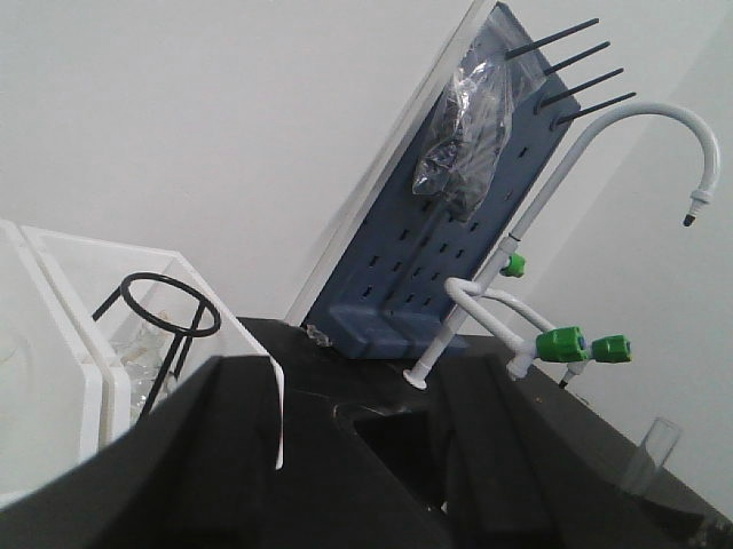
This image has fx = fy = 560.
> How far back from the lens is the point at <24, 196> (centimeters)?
Around 50.6 cm.
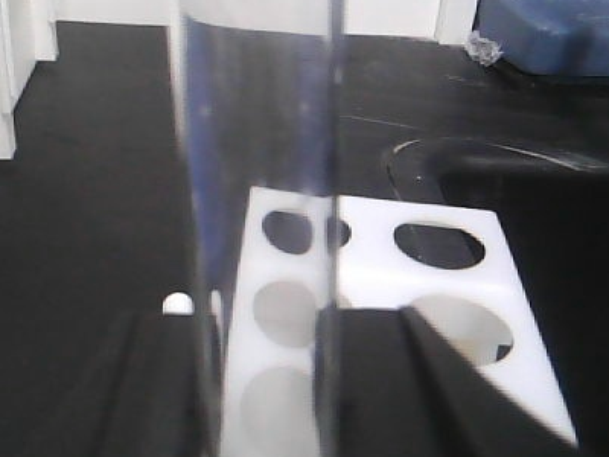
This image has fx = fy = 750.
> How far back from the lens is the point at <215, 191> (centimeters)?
Around 8.7 cm.
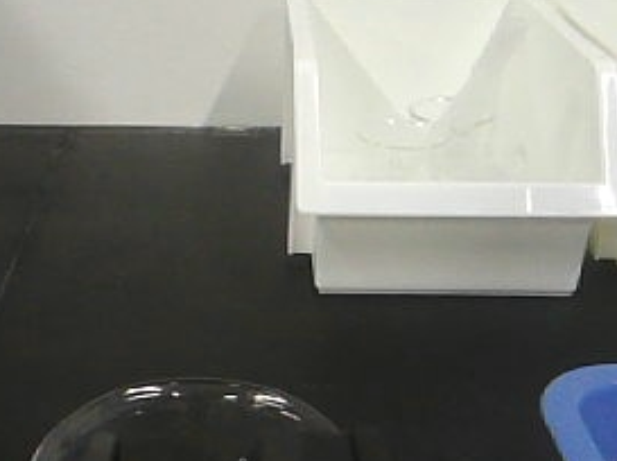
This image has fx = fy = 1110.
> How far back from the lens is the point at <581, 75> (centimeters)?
Around 55.9 cm.
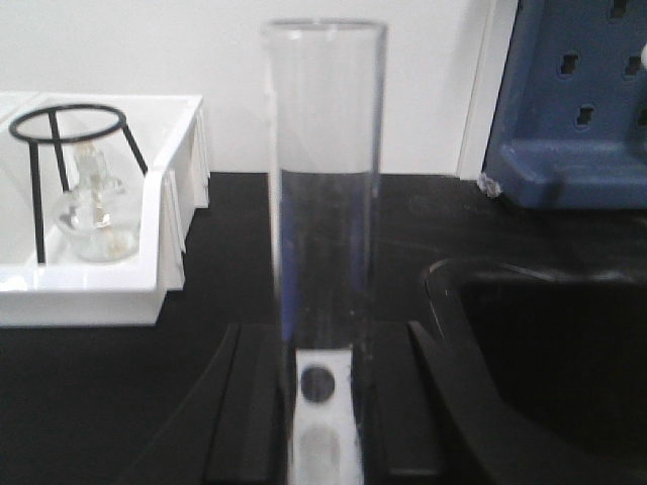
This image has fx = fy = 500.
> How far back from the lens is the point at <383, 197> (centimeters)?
Around 55.9 cm.
